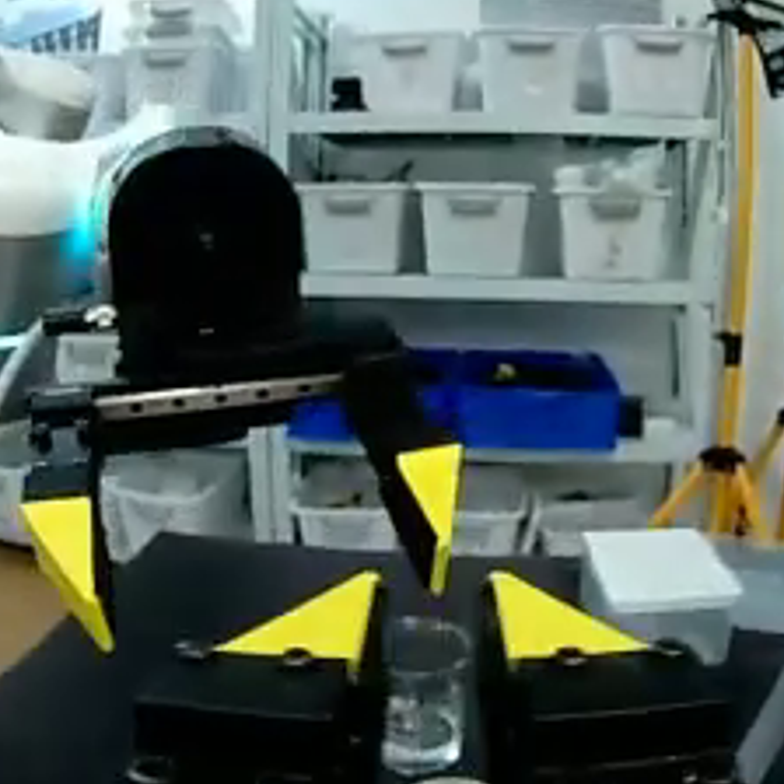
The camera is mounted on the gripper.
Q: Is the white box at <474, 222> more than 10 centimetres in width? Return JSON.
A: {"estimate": true}
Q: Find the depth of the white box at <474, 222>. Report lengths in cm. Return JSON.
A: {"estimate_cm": 183.1}
